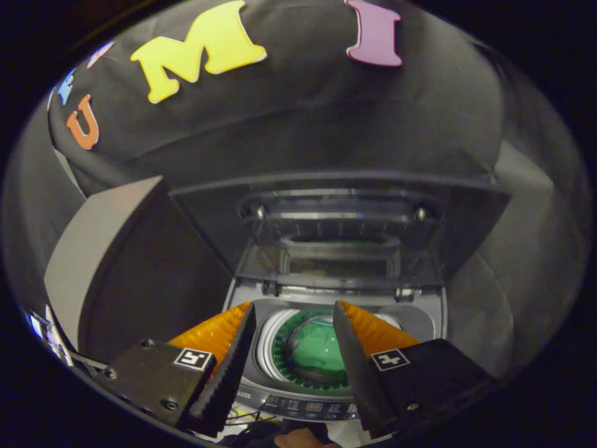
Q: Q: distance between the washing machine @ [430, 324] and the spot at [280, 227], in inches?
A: 10.8in
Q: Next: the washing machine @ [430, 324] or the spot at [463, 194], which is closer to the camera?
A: The spot at [463, 194]
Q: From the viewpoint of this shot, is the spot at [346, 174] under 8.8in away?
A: Yes
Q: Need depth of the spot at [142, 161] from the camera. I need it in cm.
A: 55.5cm
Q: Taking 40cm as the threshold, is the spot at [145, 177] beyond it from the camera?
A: Yes
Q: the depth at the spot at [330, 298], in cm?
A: 28.6cm
